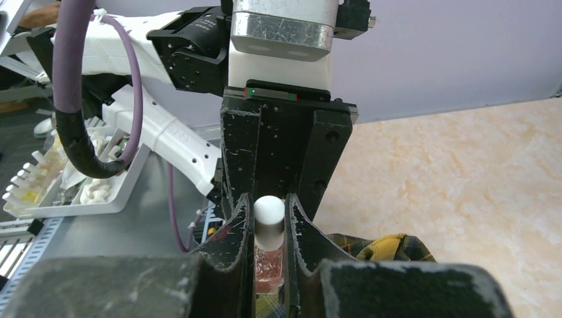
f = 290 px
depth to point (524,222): 46.6 cm
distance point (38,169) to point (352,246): 73.8 cm
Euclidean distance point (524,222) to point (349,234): 28.4 cm
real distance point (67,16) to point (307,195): 13.6 cm
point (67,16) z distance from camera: 8.0 cm
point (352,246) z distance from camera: 43.0 cm
